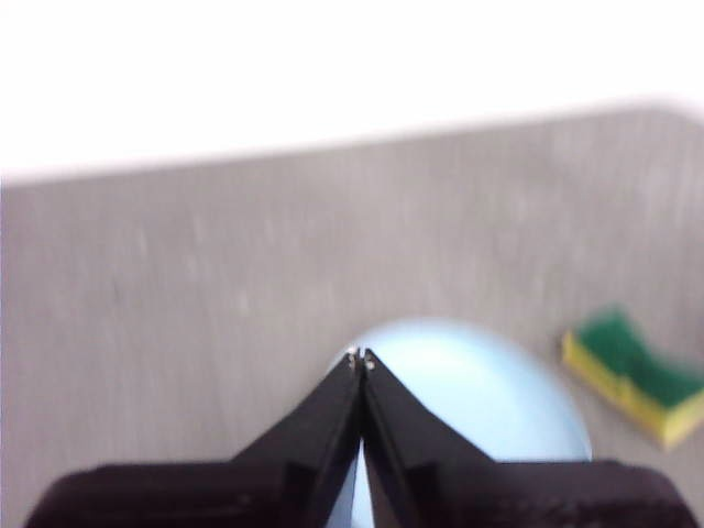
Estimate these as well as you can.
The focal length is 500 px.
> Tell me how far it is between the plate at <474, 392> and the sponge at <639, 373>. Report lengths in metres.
0.134
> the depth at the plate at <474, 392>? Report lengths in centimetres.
40.8
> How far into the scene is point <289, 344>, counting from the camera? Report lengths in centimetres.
44.8
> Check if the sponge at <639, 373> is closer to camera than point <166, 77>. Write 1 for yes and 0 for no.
1
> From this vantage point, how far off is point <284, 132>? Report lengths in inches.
29.9
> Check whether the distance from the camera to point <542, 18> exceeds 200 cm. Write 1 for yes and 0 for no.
0
